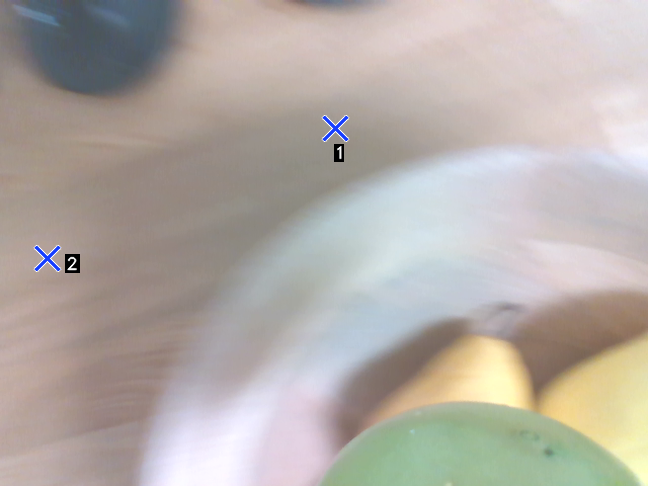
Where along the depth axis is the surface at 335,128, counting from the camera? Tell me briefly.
Relative to the camera, the surface at 335,128 sits at a depth of 32.5 centimeters.
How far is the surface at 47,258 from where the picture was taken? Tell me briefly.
In this image, the depth of the surface at 47,258 is roughly 36.0 centimeters.
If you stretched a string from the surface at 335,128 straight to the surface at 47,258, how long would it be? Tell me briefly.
The estimated distance from the surface at 47,258 to the surface at 335,128 is 18.4 centimeters.
